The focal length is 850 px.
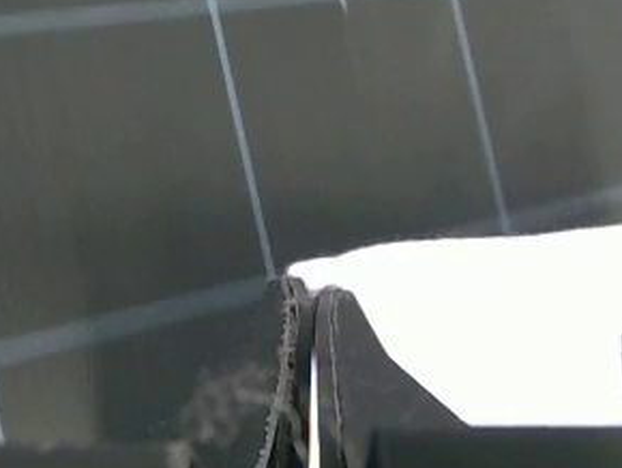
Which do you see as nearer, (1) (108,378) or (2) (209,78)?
(1) (108,378)

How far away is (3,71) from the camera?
28.6 centimetres

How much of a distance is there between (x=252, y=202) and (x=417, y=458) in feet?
0.935

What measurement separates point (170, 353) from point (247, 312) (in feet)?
0.105

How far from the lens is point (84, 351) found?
290 mm

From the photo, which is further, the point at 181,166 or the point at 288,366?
the point at 181,166

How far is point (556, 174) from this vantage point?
37.5 cm

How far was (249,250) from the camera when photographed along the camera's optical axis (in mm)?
315

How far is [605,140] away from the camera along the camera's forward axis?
388 millimetres

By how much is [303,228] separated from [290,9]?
0.087m

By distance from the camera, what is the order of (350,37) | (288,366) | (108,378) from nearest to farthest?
1. (288,366)
2. (108,378)
3. (350,37)

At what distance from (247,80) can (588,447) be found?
0.296m

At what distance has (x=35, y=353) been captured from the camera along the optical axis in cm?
28.3

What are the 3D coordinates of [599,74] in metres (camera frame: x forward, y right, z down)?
(0.389, 0.136, -0.075)

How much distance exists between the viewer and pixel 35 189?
0.287 m

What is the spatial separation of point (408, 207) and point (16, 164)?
15.1 centimetres

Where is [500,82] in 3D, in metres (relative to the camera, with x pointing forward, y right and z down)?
(0.366, 0.084, -0.067)

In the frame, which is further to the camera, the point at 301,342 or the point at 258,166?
the point at 258,166

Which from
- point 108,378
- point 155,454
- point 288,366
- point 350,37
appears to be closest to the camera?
point 155,454

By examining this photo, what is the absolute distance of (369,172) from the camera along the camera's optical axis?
1.108 ft

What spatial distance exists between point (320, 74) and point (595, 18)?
14.9cm

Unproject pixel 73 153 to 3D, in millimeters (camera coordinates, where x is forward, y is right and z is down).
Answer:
(293, -82, -28)

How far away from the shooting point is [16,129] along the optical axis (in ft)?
0.939
